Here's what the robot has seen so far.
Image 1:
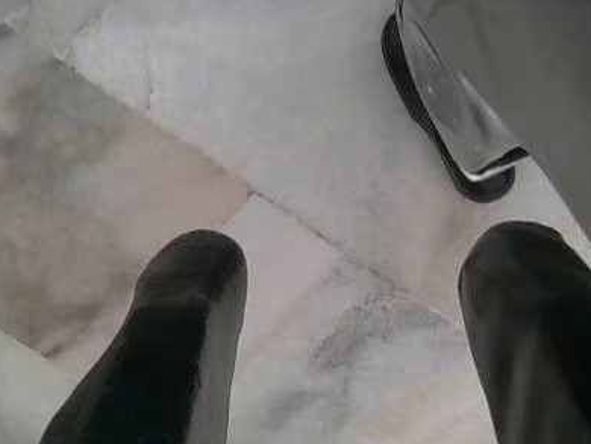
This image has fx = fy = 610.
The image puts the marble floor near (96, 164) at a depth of 23 in.
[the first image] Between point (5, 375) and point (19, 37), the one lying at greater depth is point (5, 375).
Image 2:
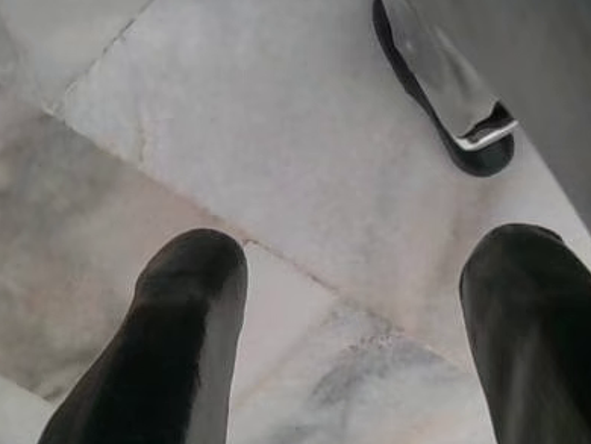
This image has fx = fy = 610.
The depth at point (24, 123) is 22 in.
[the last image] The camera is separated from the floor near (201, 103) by 22 in.
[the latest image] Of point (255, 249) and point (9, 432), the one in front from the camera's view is point (255, 249).
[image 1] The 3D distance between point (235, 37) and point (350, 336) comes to 12 in.
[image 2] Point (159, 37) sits 21 in from the camera.
